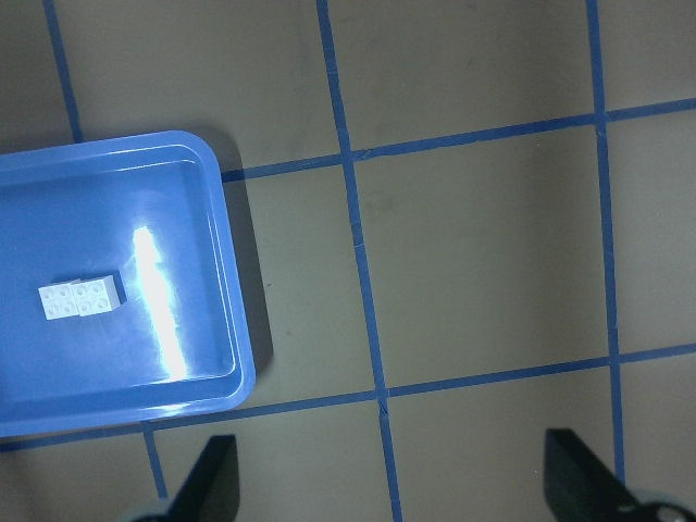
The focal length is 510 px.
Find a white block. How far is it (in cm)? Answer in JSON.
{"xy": [95, 296], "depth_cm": 47.8}
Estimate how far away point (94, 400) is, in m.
0.51
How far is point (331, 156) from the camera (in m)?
0.47
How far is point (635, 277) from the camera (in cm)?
49.6
